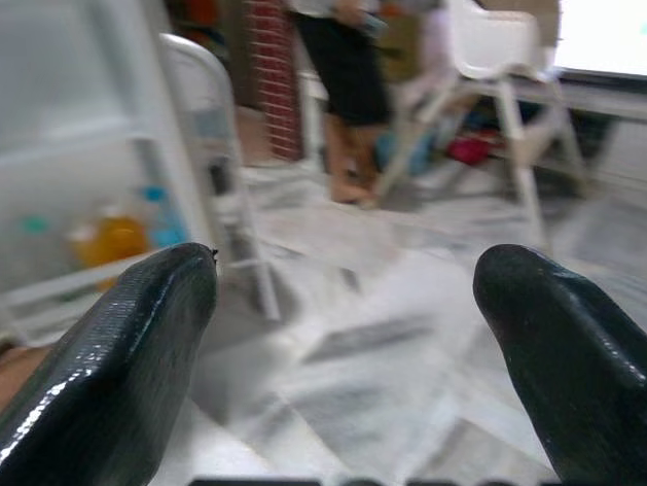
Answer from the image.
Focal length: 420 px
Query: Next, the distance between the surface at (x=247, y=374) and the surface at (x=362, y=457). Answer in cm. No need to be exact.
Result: 33
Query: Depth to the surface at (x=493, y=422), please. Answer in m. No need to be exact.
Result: 0.86
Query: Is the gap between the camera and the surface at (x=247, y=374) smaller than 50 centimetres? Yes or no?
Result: no
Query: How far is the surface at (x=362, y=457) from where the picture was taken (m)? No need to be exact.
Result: 0.83
